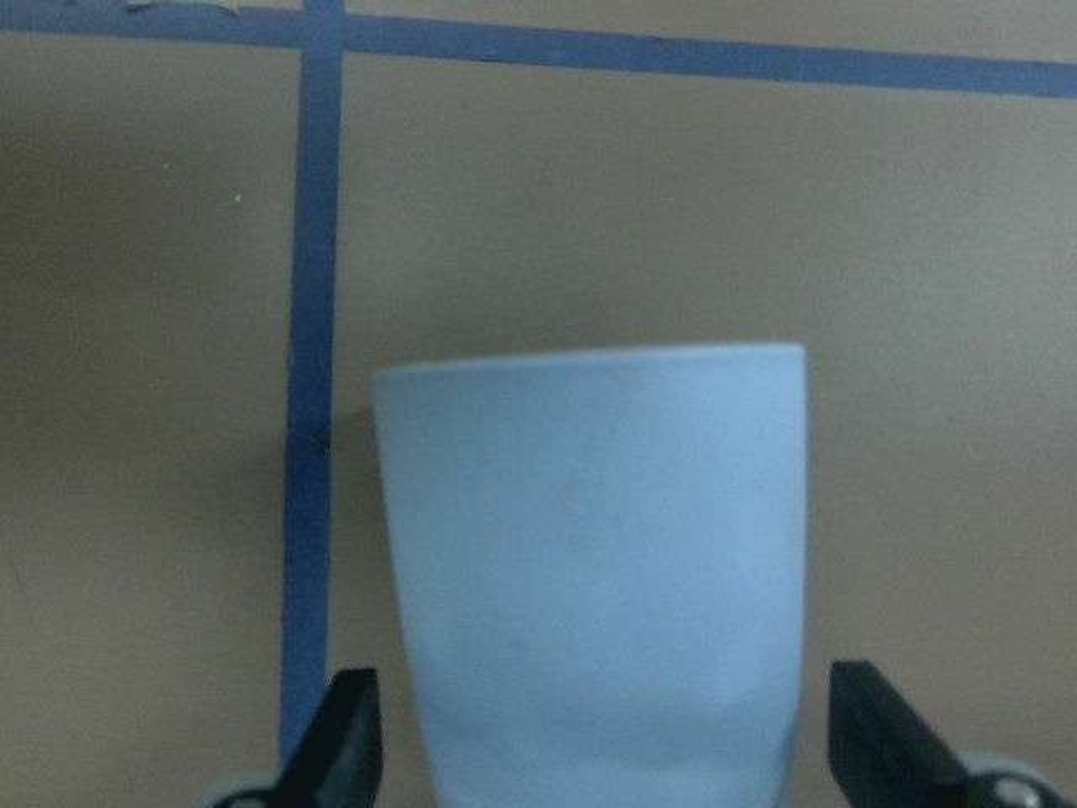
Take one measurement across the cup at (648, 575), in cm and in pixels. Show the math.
Actual size ≈ 9.6 cm
Edge pixels: (396, 575), (803, 575)
Size in the image = 803 − 396 = 407 px
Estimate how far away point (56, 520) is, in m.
0.169
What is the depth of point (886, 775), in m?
0.123
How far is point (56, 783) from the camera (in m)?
0.165
